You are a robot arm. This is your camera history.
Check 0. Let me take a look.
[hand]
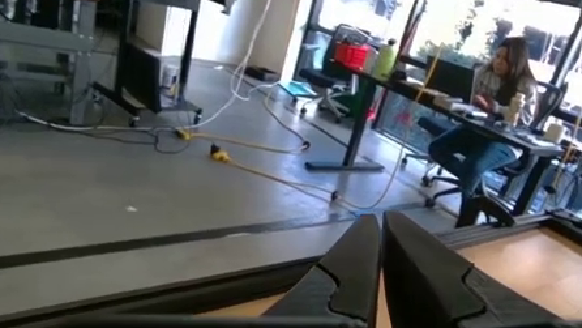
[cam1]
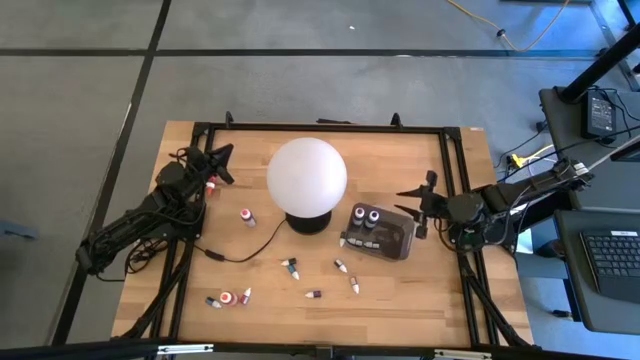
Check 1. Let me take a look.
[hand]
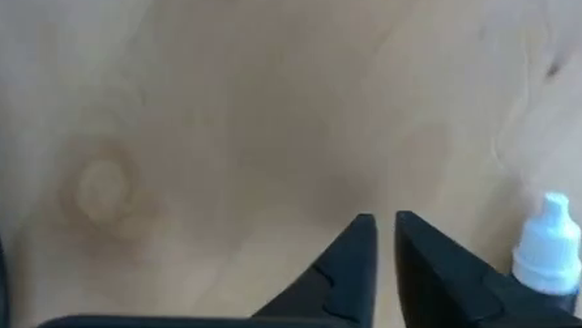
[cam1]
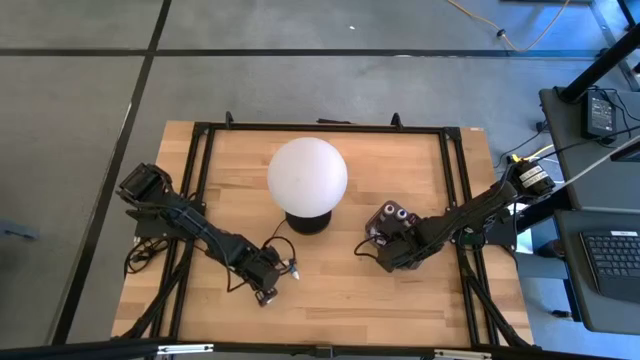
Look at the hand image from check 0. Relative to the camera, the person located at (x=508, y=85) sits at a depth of 2.34 m.
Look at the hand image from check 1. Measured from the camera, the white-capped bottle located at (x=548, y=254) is 0.11 m away.
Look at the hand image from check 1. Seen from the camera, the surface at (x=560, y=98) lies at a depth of 0.12 m.
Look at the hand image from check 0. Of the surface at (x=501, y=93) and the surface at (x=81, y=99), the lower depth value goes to the surface at (x=501, y=93).
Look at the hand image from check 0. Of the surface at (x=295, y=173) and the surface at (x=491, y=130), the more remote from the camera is the surface at (x=295, y=173).
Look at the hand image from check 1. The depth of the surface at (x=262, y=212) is 0.11 m.
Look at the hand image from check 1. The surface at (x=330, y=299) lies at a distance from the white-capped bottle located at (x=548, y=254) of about 0.08 m.
